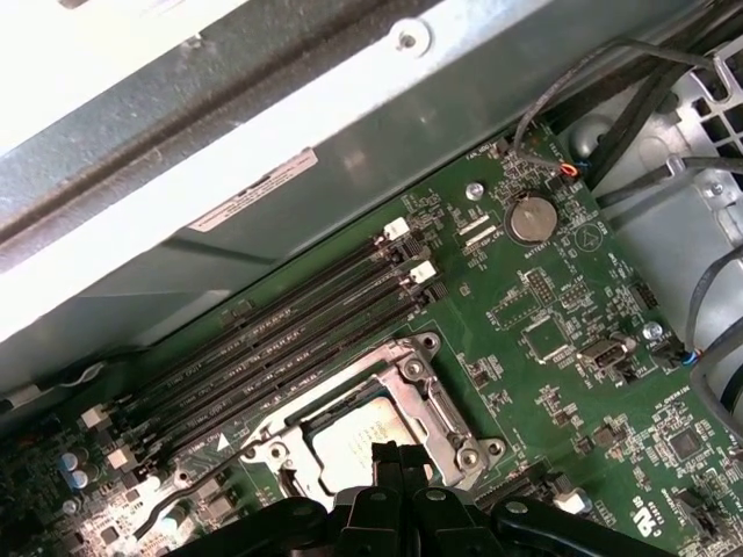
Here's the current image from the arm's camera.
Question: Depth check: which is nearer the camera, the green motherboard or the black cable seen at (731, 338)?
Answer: The black cable is in front.

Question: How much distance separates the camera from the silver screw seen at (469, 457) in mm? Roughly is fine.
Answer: It's 199 mm away.

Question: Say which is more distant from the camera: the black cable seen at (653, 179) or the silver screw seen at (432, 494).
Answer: My answer is the black cable.

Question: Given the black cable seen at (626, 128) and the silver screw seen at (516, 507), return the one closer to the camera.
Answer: the silver screw

